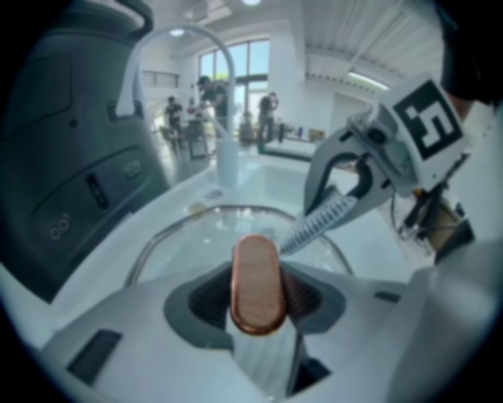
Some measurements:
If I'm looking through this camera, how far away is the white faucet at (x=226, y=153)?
25.6 centimetres
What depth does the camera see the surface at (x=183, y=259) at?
14.5 centimetres
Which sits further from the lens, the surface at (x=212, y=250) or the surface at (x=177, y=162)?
The surface at (x=177, y=162)
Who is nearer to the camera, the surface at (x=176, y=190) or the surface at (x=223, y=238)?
The surface at (x=223, y=238)
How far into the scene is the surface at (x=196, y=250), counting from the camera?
15.9 centimetres
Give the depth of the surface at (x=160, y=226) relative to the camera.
17.5 centimetres
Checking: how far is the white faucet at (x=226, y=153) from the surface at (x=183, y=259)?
22.7 centimetres
